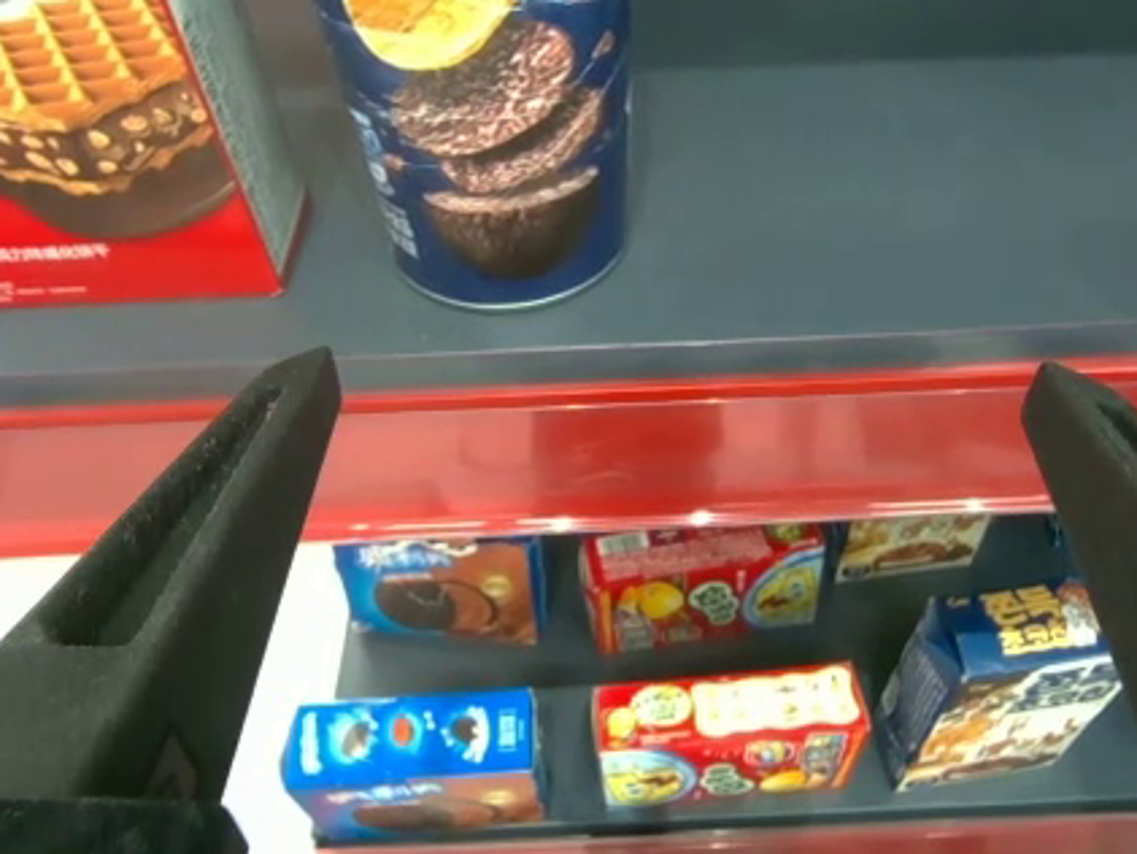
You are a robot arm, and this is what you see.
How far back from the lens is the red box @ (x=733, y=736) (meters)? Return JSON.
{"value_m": 0.475}
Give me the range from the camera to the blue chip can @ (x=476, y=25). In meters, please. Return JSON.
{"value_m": 0.181}
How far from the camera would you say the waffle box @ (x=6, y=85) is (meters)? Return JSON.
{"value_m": 0.189}
